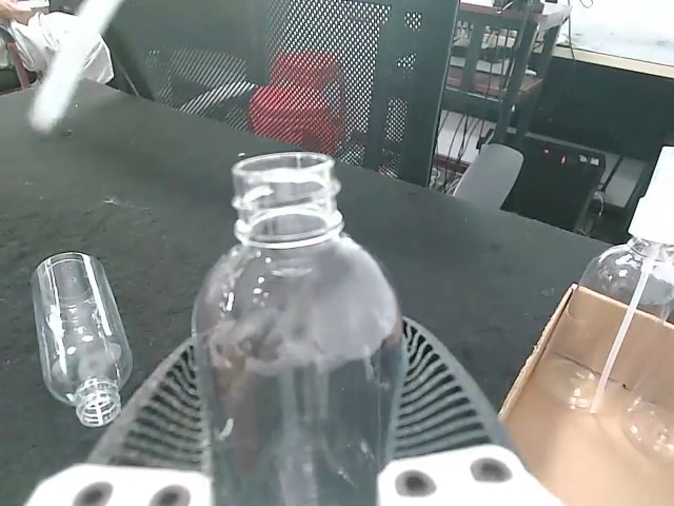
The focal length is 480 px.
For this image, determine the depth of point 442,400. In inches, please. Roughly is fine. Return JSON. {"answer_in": 5}
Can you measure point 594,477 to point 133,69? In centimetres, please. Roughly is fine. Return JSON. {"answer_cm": 64}
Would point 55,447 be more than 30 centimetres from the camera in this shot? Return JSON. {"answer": false}
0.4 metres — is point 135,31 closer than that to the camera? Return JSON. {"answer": false}
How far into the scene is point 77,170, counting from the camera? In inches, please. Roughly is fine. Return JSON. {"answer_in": 17}
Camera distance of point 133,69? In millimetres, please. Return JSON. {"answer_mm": 621}
